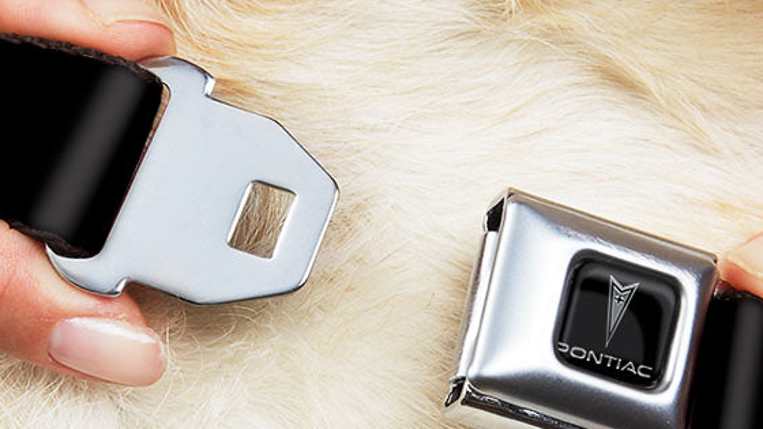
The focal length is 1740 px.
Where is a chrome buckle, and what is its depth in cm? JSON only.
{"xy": [209, 203], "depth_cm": 22.5}
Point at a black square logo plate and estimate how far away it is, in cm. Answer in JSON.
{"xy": [617, 322], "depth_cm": 22.3}
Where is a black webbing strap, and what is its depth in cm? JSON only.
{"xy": [17, 119], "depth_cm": 22.7}
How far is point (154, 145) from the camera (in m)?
0.224
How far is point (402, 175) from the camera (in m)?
0.246
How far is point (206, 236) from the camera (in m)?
0.225
